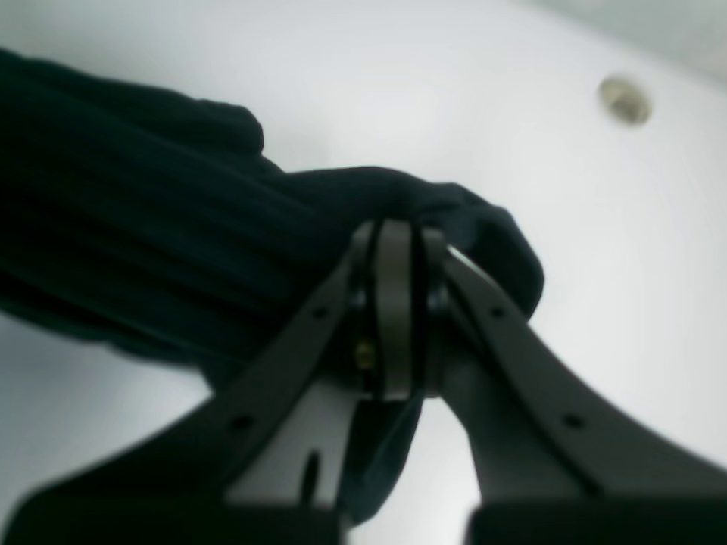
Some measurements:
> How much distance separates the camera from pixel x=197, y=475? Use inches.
About 2.0 inches from the camera.
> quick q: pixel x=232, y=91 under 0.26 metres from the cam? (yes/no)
No
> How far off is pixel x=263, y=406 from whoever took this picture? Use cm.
Around 6.3 centimetres.
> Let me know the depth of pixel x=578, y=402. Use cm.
Around 5.8 centimetres.
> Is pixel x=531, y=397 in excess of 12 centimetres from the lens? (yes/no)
No
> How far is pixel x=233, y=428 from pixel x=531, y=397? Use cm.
That's roughly 4.3 centimetres.
